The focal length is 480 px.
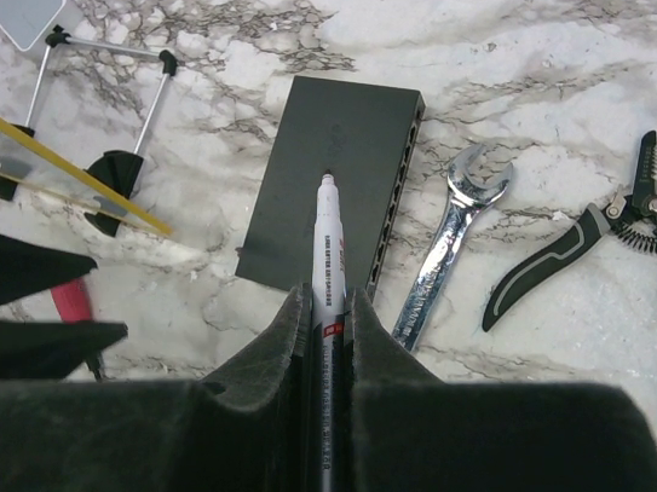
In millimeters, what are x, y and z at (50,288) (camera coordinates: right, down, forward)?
(-177, 27, 310)

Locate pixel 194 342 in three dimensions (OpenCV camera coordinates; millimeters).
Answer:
(-106, 76, 382)

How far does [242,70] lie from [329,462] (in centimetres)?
37.9

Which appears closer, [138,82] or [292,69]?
[292,69]

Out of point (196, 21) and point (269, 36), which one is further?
point (196, 21)

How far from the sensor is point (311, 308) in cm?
13.1

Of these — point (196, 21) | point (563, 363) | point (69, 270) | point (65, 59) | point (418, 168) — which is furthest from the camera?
point (65, 59)

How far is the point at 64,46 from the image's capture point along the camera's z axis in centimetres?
49.3

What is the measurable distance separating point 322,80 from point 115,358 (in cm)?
28.4

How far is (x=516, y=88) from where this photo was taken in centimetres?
32.4

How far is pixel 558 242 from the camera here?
0.954 feet

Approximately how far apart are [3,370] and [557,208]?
0.33 meters

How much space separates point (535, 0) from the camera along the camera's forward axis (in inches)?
12.95

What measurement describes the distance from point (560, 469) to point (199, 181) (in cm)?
40.2

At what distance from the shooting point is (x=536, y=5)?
0.33 metres

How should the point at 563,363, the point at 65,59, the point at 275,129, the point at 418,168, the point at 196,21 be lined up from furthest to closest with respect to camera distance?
the point at 65,59 > the point at 196,21 > the point at 275,129 > the point at 418,168 > the point at 563,363

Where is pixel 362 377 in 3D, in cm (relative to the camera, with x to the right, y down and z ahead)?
(0.6, 2.2, 8.1)

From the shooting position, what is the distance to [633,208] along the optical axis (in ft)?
0.92

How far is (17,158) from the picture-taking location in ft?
1.13

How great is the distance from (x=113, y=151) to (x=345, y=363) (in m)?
0.37

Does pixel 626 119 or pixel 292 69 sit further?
pixel 292 69

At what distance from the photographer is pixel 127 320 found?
409 mm

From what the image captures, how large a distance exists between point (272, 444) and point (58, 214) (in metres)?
0.47
